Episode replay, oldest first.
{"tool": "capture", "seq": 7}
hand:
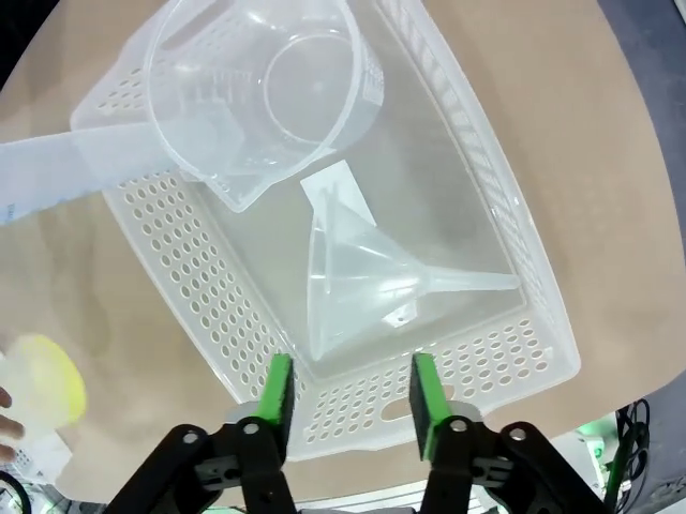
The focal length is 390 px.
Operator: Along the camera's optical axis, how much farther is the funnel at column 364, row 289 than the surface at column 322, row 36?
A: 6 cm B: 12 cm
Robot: A
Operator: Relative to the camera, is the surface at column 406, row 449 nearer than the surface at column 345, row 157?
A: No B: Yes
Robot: A
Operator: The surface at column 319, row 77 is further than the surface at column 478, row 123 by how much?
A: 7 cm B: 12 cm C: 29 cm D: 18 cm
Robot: A
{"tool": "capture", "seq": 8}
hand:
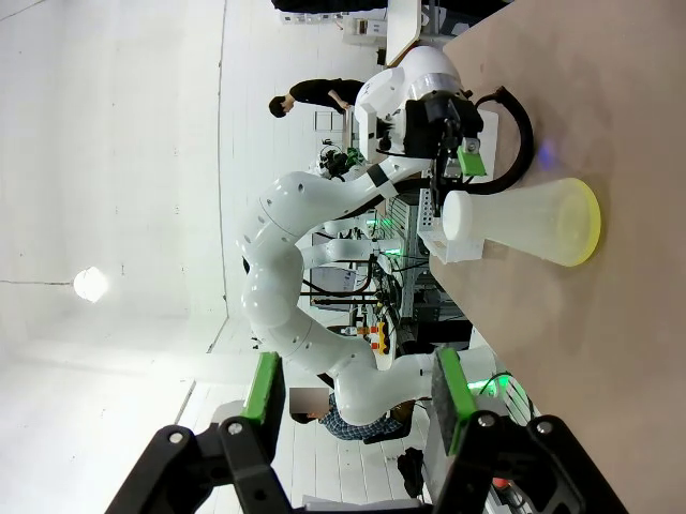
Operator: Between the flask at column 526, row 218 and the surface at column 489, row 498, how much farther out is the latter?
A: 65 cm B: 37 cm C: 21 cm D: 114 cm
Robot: B
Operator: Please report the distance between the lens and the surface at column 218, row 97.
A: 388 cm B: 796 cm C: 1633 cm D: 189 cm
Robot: A
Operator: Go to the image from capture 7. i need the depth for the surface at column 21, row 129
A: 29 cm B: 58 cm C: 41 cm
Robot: A
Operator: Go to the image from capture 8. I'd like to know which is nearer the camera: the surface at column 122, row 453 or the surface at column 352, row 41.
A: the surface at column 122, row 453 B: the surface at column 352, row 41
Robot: A
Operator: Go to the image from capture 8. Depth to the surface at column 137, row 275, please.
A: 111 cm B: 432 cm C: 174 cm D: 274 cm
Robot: B
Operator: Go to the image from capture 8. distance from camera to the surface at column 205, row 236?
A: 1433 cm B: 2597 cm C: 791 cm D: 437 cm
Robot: D
